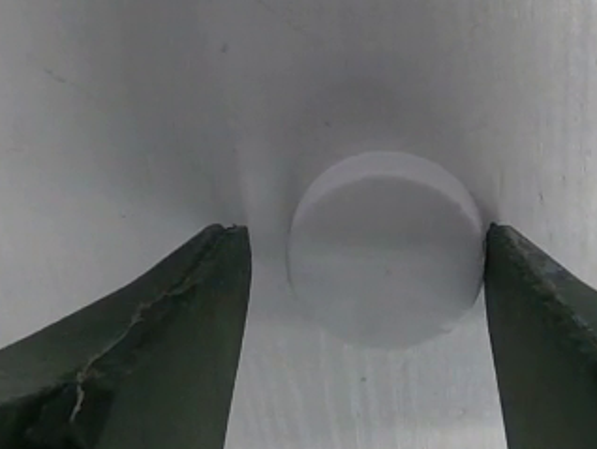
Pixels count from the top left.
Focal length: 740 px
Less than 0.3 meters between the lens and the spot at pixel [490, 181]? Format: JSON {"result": true}
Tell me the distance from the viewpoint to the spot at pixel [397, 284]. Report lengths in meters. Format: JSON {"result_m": 0.146}
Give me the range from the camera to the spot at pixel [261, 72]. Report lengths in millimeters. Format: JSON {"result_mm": 145}
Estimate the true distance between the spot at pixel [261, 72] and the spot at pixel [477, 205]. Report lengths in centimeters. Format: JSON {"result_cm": 5.2}
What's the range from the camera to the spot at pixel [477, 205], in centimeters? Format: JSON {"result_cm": 14.9}
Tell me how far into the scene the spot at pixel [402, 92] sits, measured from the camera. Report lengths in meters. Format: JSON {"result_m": 0.142}
